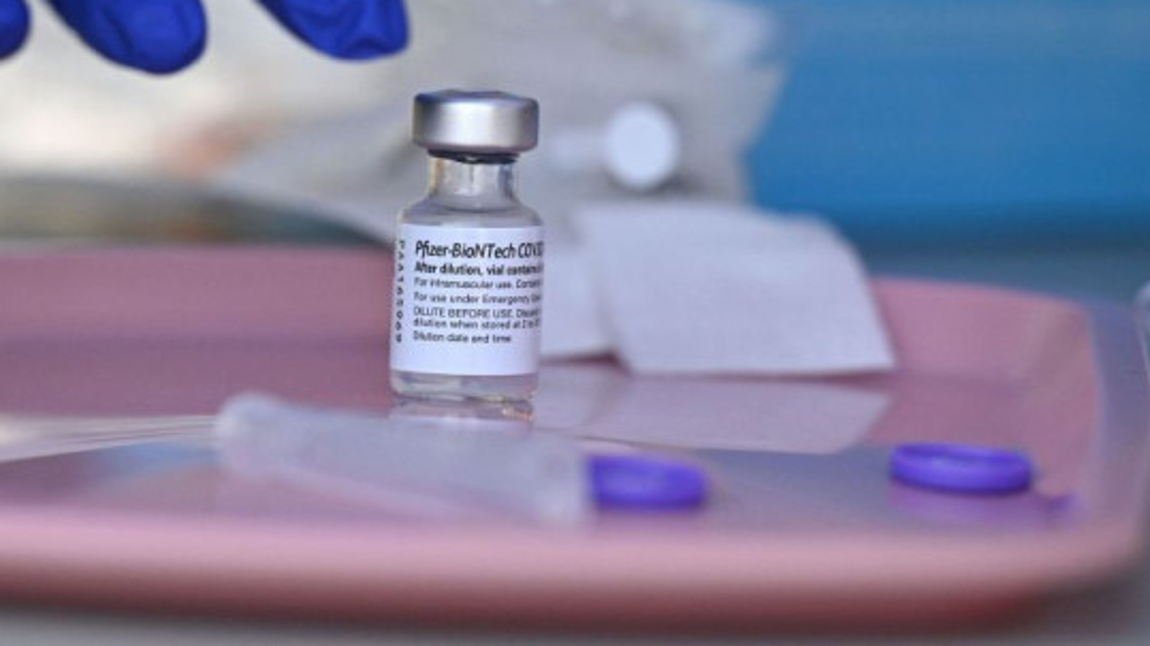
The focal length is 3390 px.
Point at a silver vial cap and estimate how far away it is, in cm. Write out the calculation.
Position in the image: (474, 122)
Opposite edges: (412, 118), (536, 124)
Size in the image = sqrt((536 - 412)^2 + (124 - 118)^2) = 124 px
Real size ≈ 1.4 cm
Distance from the camera = focal length * real size / size in the image = 3390 * 1.4 / 124 = 38.3 cm
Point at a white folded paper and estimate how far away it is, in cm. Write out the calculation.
Position in the image: (720, 291)
Opposite edges: (553, 256), (877, 312)
Size in the image = sqrt((877 - 553)^2 + (312 - 256)^2) = 329 px
Real size ≈ 4.2 cm
Distance from the camera = focal length * real size / size in the image = 3390 * 4.2 / 329 = 43.3 cm
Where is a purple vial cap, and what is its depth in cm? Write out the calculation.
Position in the image: (963, 467)
Opposite edges: (892, 463), (1033, 474)
Size in the image = sqrt((1033 - 892)^2 + (474 - 463)^2) = 141 px
Real size ≈ 1.5 cm
Distance from the camera = focal length * real size / size in the image = 3390 * 1.5 / 141 = 36.1 cm
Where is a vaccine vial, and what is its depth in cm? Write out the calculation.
Position in the image: (468, 256)
Opposite edges: (461, 399), (476, 92)
Size in the image = sqrt((476 - 461)^2 + (399 - 92)^2) = 307 px
Real size ≈ 3.5 cm
Distance from the camera = focal length * real size / size in the image = 3390 * 3.5 / 307 = 38.6 cm
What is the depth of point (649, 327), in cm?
42.7
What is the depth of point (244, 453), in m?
0.347
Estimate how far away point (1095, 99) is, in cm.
59.9
